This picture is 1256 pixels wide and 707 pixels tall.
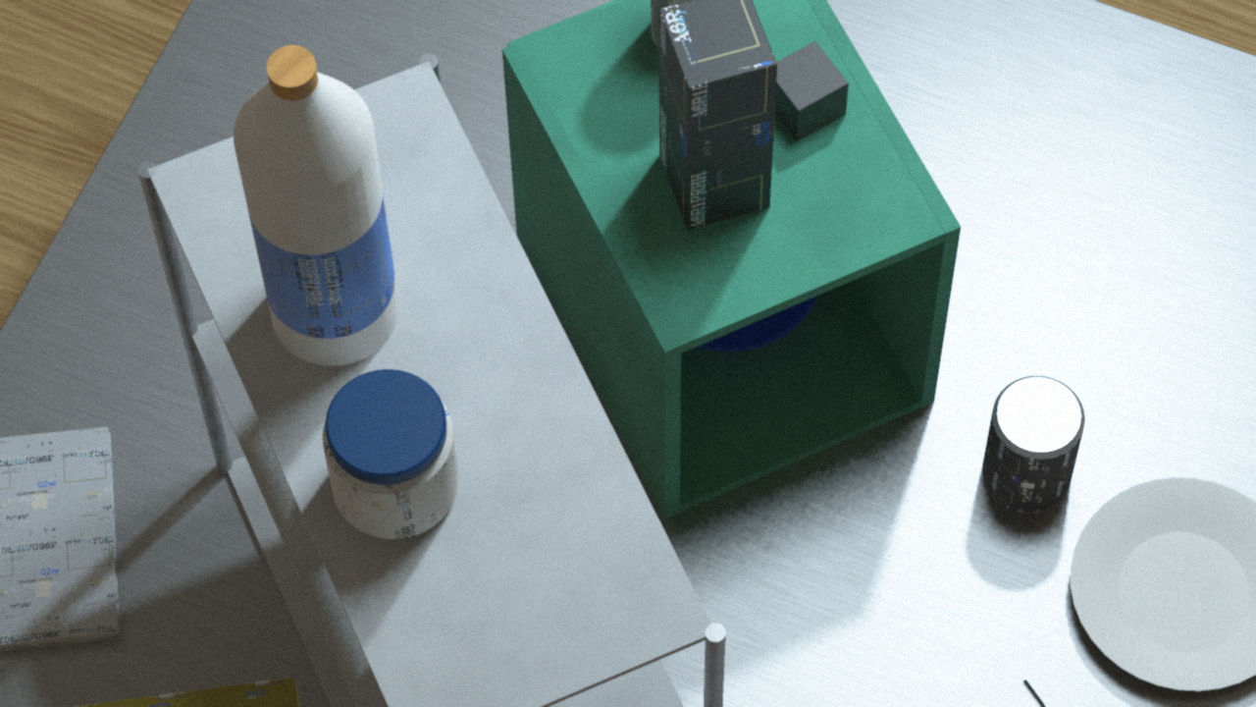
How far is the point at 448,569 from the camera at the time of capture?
227.3 centimetres

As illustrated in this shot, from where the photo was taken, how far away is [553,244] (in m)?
2.80

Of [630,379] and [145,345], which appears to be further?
[145,345]

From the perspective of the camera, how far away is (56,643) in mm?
2773

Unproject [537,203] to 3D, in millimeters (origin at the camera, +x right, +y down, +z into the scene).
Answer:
(-74, -122, 2799)

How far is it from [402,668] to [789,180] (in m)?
0.58

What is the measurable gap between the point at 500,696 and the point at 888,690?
59.4 centimetres

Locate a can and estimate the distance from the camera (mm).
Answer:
(1032, 443), 2726 mm

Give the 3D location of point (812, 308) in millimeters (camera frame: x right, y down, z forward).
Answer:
(155, -38, 2893)

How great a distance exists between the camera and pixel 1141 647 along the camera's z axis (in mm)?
2754

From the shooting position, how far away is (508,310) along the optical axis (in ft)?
7.75

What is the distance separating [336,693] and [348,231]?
0.65 metres

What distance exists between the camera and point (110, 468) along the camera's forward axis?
2833 mm

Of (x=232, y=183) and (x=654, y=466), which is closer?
(x=232, y=183)

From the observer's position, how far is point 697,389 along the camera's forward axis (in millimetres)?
2860

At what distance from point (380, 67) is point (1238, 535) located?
84.8 cm

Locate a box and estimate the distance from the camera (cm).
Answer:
(716, 108), 246.2 cm

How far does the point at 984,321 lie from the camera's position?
114.21 inches

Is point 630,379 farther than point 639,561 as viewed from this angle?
Yes
